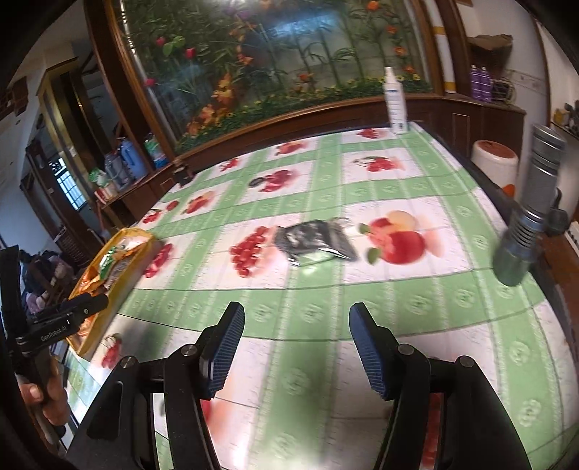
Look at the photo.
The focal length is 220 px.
Is the foil packet located at (315, 240) less than 110 millimetres away from where the picture was taken? Write 1 for yes and 0 for no. -> 0
Which has the larger distance to the camera, the point at (331, 229) or the point at (108, 279)? -> The point at (108, 279)
I'd like to know which is nearer the camera: the point at (129, 124) or the point at (288, 302). -> The point at (288, 302)
